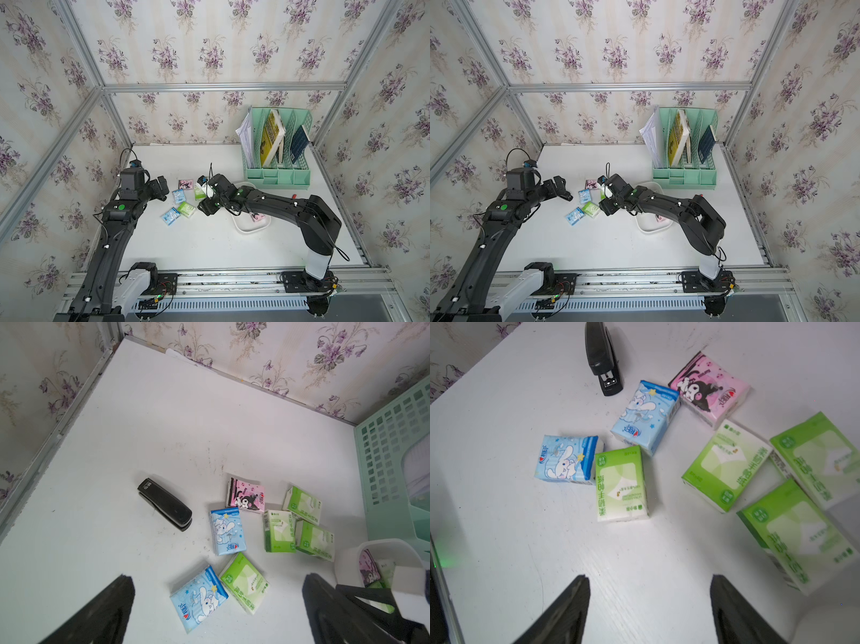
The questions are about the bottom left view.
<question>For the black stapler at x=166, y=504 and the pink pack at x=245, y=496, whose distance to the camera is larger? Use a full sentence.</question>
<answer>Measured from the camera, the farther of the black stapler at x=166, y=504 and the pink pack at x=245, y=496 is the pink pack.</answer>
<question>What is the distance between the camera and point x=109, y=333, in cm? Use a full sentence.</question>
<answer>In camera coordinates, point x=109, y=333 has a depth of 46.6 cm.</answer>
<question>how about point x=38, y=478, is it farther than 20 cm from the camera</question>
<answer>Yes</answer>
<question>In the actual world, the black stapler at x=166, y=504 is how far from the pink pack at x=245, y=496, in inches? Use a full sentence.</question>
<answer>As the crow flies, the black stapler at x=166, y=504 to the pink pack at x=245, y=496 is 5.8 in.</answer>
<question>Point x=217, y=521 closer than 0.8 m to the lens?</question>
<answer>Yes</answer>
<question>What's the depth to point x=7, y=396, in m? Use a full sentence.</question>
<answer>The range from the camera to point x=7, y=396 is 0.289 m.</answer>
